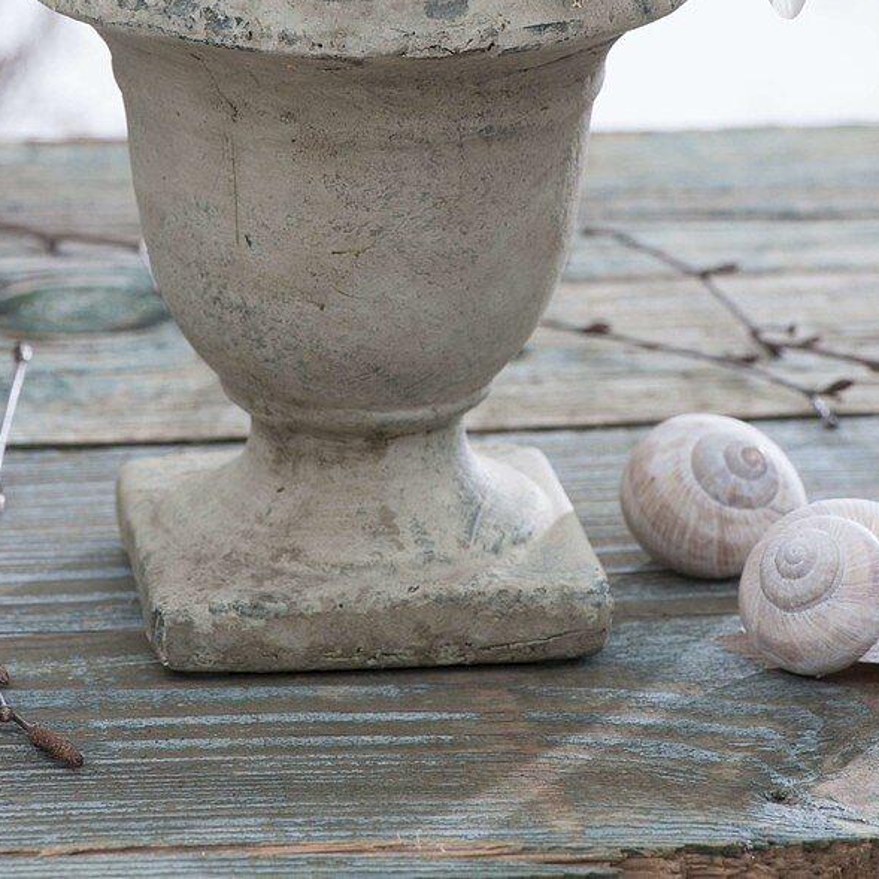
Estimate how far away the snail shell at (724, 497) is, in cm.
115.3
